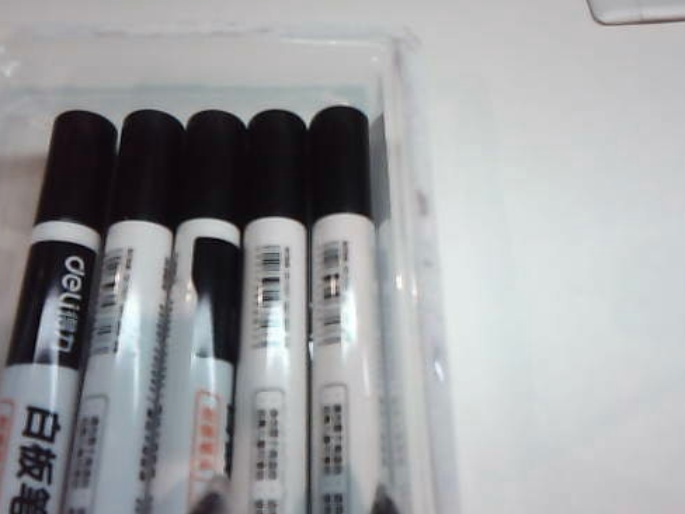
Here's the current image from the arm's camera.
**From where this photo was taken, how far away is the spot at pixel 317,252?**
About 14 cm from the camera.

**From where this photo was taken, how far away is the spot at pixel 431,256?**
About 16 cm from the camera.

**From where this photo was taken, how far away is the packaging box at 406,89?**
About 18 cm from the camera.

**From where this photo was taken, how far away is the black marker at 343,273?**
About 14 cm from the camera.

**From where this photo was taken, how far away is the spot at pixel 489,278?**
About 16 cm from the camera.

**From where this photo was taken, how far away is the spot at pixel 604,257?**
About 16 cm from the camera.

